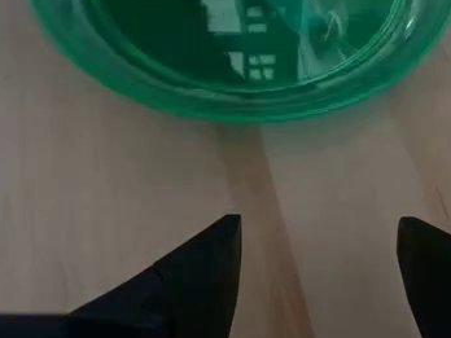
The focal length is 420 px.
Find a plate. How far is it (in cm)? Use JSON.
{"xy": [248, 20], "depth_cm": 13.9}
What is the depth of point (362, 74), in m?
0.13
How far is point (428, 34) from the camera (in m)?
0.14
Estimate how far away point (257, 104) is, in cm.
12.8
